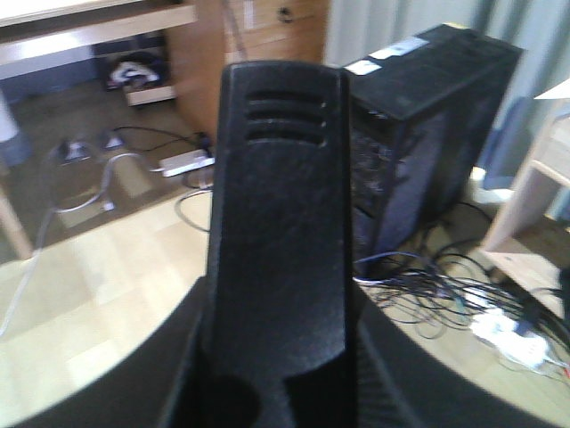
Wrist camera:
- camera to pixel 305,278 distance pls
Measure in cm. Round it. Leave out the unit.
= 10
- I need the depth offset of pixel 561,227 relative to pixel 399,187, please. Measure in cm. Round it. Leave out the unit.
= 22
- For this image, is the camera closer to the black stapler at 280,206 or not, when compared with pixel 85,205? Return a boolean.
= True
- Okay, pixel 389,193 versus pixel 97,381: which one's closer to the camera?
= pixel 97,381
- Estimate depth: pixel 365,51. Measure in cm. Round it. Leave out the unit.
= 199
